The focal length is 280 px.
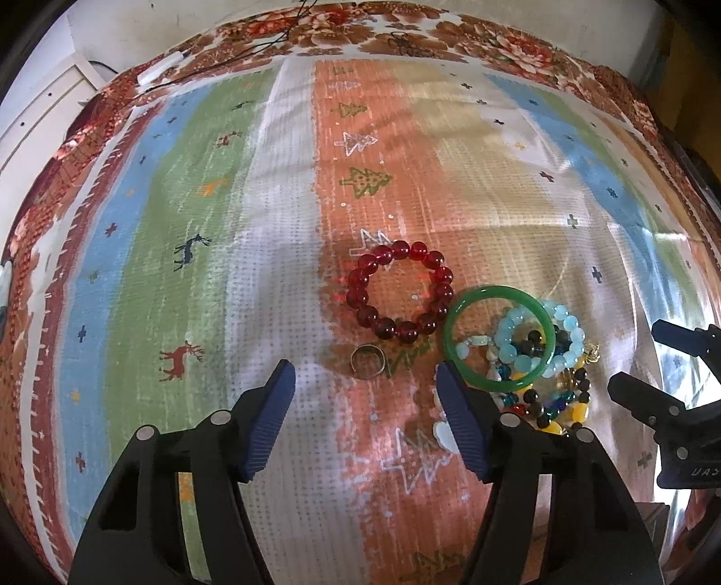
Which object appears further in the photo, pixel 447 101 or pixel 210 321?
pixel 447 101

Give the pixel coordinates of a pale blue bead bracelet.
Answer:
[541, 338]

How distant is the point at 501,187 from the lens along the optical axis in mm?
217

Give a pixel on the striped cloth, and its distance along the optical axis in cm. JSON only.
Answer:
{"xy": [271, 225], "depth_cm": 19.3}

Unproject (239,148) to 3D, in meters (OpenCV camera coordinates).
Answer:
(-0.130, -0.155, 0.236)

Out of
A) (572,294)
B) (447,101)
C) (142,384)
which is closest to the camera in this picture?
(142,384)

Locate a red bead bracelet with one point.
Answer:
(399, 293)

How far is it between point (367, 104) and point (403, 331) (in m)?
0.275

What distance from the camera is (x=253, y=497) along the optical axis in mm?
114

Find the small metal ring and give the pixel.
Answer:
[367,361]

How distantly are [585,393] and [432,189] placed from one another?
7.88 inches

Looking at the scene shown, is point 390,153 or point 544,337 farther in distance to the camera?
point 390,153

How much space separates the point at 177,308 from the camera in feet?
0.525

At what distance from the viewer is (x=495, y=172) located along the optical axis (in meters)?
0.225

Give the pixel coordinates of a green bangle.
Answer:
[498, 338]

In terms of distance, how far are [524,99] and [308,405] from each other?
0.541m

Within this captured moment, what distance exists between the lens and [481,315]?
0.560ft

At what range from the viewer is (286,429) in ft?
0.442

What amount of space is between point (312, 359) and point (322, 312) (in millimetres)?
30

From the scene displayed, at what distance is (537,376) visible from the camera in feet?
0.429

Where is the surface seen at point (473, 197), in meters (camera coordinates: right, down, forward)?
(0.091, -0.084, 0.210)

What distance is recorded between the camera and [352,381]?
0.149 meters
